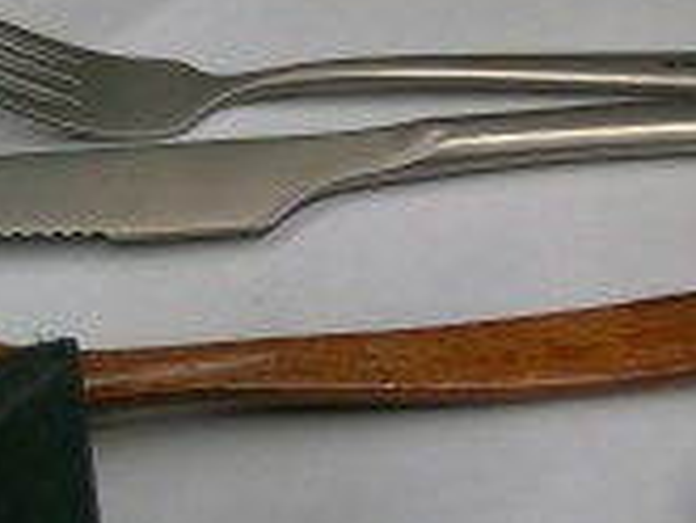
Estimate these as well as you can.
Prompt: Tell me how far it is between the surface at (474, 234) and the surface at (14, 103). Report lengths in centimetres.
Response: 8.4 centimeters

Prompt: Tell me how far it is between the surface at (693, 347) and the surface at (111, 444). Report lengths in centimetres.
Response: 8.9 centimeters

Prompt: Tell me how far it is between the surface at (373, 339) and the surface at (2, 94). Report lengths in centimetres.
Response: 8.2 centimeters

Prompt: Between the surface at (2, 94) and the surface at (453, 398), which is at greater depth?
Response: The surface at (2, 94)

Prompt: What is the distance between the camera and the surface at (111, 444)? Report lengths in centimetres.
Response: 13.2 centimeters

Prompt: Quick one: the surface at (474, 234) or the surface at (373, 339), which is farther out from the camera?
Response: The surface at (474, 234)

